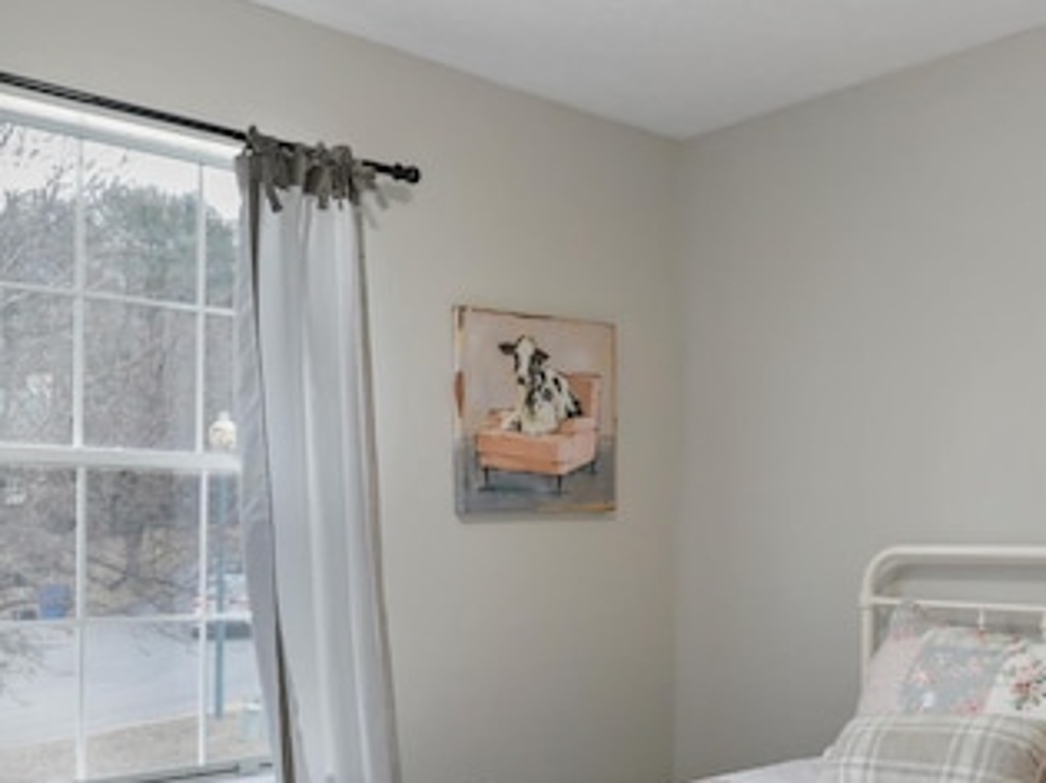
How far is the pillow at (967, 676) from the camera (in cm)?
265.8
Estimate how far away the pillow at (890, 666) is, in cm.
284.5
